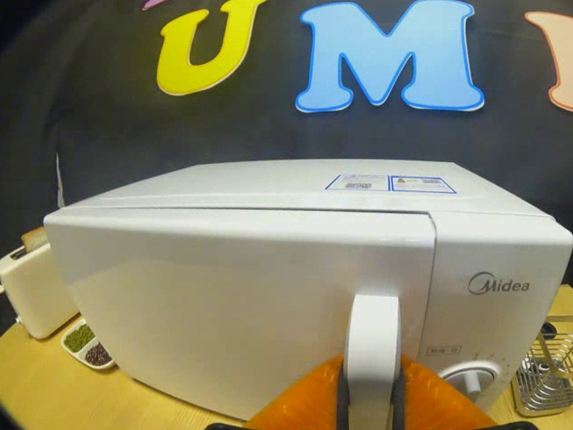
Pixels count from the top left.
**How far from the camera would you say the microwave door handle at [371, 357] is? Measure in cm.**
10.2 cm

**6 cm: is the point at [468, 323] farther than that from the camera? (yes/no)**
Yes

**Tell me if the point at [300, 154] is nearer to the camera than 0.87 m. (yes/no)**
Yes

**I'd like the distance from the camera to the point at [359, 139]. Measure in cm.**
51.3 cm

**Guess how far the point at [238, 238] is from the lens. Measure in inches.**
5.3 in

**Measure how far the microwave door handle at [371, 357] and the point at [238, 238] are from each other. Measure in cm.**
8.3 cm

